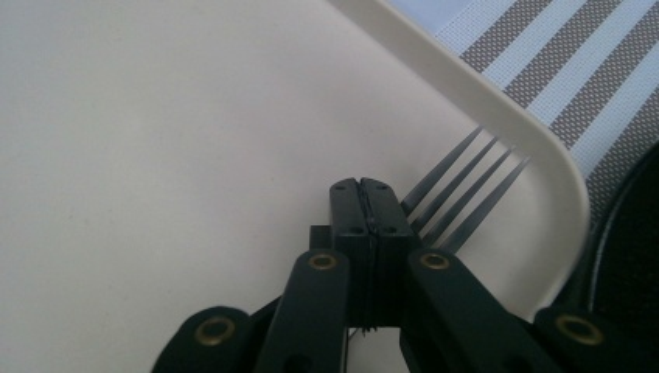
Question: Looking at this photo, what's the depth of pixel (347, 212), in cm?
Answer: 8.3 cm.

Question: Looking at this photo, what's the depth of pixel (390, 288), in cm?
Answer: 7.4 cm.

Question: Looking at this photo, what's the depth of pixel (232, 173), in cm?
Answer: 11.9 cm.

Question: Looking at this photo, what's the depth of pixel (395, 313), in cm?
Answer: 7.5 cm.

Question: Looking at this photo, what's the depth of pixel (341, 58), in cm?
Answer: 13.5 cm.

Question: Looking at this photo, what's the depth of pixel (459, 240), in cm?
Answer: 11.4 cm.

